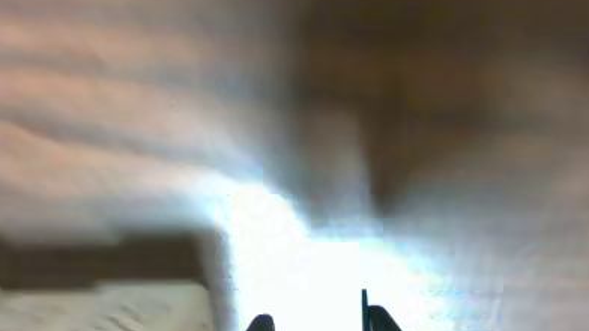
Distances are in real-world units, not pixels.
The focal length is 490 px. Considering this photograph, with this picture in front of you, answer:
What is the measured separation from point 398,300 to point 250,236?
3.9 centimetres

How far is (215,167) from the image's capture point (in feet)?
0.376

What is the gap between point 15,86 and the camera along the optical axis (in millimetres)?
116

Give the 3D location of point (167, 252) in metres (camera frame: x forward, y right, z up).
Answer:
(0.123, -0.032, -0.022)

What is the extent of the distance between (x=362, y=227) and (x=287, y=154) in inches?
0.97

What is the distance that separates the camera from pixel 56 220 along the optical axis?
12.5cm

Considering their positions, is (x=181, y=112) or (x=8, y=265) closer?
(x=181, y=112)

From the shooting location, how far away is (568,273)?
0.359 feet

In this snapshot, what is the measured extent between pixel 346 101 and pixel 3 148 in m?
0.085

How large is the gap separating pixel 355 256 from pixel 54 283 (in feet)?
0.266

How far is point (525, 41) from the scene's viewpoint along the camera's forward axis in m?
0.097

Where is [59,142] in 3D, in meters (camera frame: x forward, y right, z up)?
(0.119, -0.057, 0.006)

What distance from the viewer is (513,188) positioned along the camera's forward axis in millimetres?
106

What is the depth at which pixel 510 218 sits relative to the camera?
0.354 feet

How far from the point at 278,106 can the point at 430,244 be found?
1.86 inches

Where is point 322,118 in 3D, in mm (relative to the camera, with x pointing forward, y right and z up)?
(107, 6, 10)

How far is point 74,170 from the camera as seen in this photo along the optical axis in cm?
12.0

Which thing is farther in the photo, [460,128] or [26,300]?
[26,300]

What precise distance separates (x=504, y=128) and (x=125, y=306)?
0.098 m

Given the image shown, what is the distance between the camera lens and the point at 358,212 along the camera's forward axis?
0.113m
